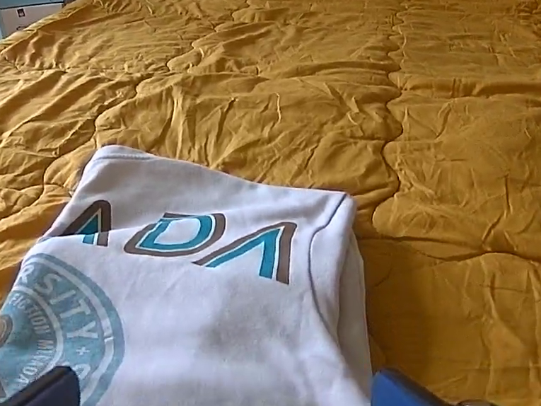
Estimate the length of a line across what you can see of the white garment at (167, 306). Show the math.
True span ≈ 24.3 cm
Edge pixels: (11, 291), (365, 325)
Apparent span = √((365 − 11)² + (325 − 291)²) = 356 px
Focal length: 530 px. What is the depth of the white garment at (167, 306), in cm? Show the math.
Distance from the camera = focal length × true span / apparent span = 530 × 24.3 / 356 = 36.2 cm
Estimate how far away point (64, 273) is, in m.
0.371
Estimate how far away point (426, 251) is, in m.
0.424
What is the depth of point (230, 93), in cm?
67.5
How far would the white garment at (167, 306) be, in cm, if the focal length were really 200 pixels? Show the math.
Distance from the camera = focal length × true span / apparent span = 200 × 24.3 / 356 = 13.7 cm
